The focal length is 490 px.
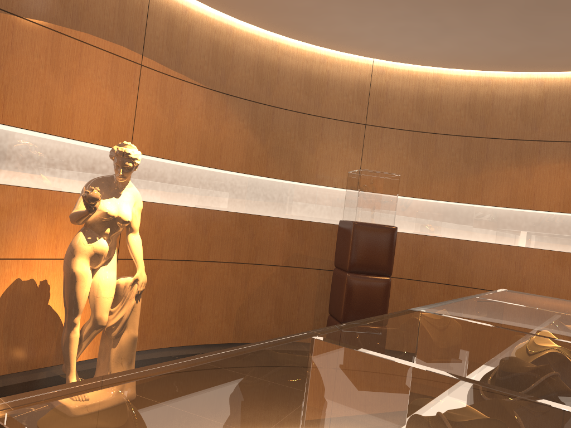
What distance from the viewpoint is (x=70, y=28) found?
3.67 m

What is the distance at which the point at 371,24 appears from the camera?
4.54m

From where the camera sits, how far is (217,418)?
21.4 inches

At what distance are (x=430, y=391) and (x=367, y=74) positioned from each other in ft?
17.0

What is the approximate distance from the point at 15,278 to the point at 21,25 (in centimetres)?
176

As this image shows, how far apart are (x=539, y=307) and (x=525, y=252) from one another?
3699 mm

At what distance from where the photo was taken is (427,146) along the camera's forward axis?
18.3 feet

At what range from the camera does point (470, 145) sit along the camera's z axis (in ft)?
18.1

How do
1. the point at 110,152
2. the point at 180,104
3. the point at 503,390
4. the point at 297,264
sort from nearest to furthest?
the point at 503,390 → the point at 110,152 → the point at 180,104 → the point at 297,264

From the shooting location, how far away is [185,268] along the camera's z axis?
473cm

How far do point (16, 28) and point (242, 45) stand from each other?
2161 mm

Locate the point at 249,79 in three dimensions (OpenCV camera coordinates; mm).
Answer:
(-366, -1364, 5029)

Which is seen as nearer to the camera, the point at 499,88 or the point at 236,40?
the point at 236,40

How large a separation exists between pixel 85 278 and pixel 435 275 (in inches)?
148

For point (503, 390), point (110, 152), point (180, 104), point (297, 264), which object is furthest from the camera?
point (297, 264)

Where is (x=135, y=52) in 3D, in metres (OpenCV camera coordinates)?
(-1.26, -1.36, 4.15)

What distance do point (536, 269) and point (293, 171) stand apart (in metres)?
2.78

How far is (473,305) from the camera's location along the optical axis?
175cm

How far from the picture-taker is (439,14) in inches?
164

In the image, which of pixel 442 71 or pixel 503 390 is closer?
pixel 503 390

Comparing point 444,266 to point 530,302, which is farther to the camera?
point 444,266

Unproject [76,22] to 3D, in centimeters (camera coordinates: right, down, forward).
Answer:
(-157, -144, 370)

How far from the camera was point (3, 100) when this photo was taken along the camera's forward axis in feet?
10.9
